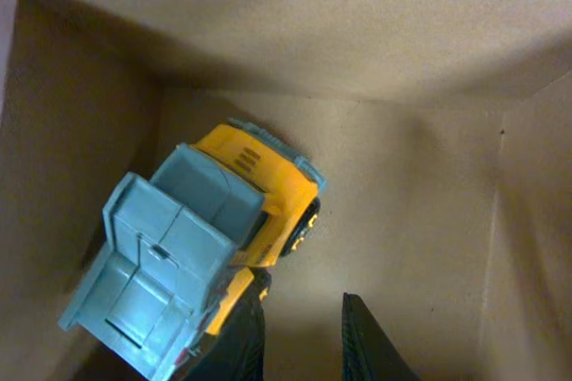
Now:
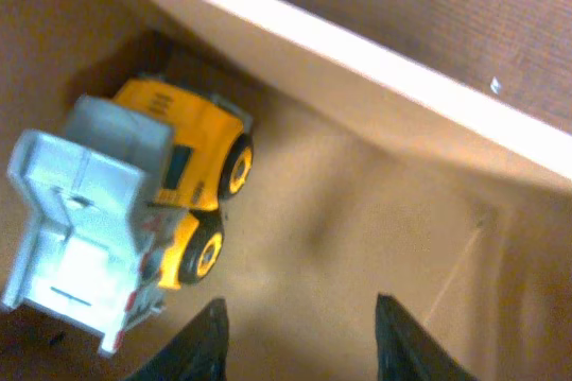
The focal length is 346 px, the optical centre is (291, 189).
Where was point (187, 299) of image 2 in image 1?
hidden
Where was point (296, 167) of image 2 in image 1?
hidden
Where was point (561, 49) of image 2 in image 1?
out of view
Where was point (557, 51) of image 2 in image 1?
out of view
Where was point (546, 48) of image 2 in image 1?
out of view
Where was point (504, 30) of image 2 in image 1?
out of view
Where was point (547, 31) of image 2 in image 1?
out of view
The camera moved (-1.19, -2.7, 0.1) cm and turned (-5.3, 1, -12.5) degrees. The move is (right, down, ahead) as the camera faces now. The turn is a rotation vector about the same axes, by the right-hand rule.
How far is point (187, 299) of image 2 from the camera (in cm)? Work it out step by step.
In image 1: hidden, so can't triangulate
Estimated depth ≈ 18.8 cm
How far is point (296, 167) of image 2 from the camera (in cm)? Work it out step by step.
In image 1: hidden, so can't triangulate
Estimated depth ≈ 18.1 cm
